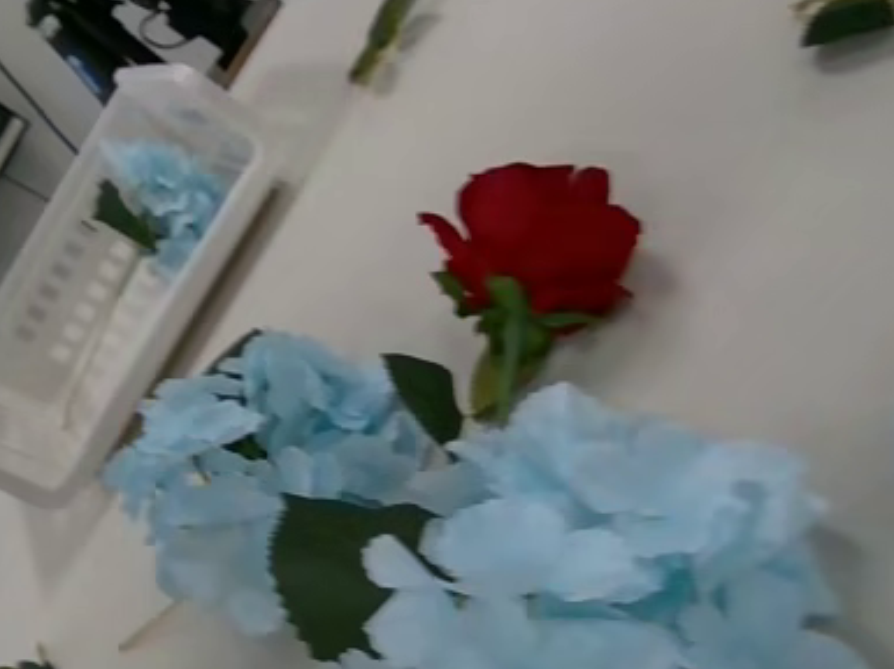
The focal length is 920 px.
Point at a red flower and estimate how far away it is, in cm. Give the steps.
Position in the image: (563, 240)
Opposite edges: (437, 236), (637, 240)
Span in pixels = √((637 − 437)² + (240 − 236)²) = 200 px
True span ≈ 8.2 cm
Depth = focal length × true span ÷ span in pixels = 920 × 8.2 ÷ 200 = 37.7 cm
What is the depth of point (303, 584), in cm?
30.1
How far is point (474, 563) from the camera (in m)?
0.236
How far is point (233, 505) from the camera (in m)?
0.415
